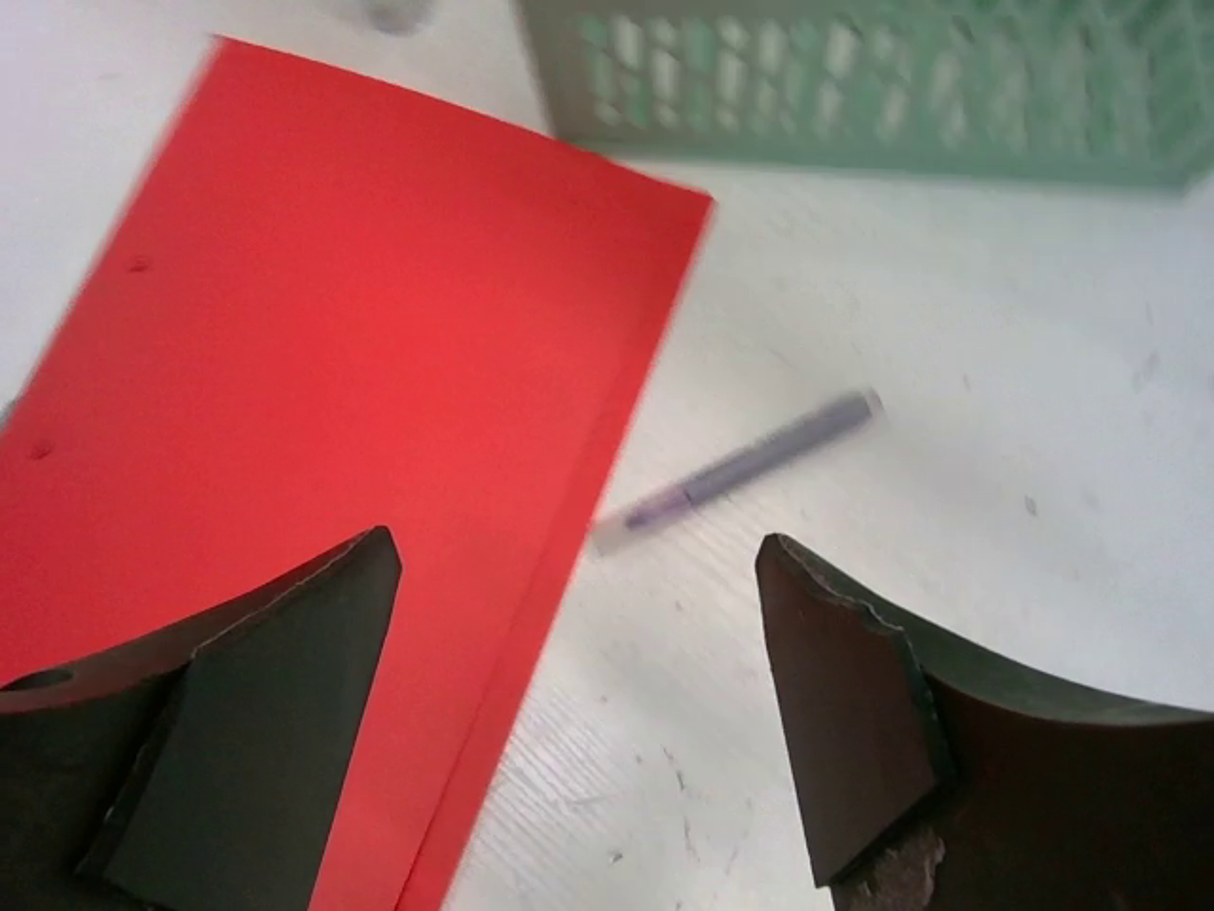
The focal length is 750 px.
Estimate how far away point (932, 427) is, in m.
0.280
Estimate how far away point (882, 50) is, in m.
0.244
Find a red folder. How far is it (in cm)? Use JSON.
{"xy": [368, 304], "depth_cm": 30.7}
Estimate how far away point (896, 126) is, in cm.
27.7
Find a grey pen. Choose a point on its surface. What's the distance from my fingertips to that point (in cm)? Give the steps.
Where the fingertips would meet: at (576, 549), depth ≈ 14.9 cm
Grey pen: at (848, 412), depth ≈ 28.3 cm
Ahead = object depth − fingertip depth = 28.3 − 14.9 = 13.4 cm
Right of the fingertips ≈ 9.8 cm
Down from the fingertips ≈ -3.7 cm
Straight-line distance = √(ahead² + right² + down²) = √(13.4² + 9.8² + (-3.7)²) = 17.0 cm
